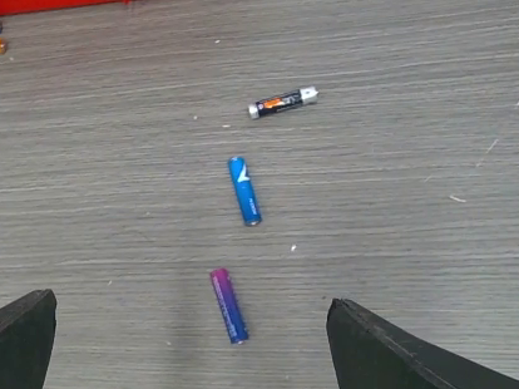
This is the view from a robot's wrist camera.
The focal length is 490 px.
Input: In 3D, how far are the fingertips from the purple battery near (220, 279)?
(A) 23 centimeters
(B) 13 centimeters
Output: B
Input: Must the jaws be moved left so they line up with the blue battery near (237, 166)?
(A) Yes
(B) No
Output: B
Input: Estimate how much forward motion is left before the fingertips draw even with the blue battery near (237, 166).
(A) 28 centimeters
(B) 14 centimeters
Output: B
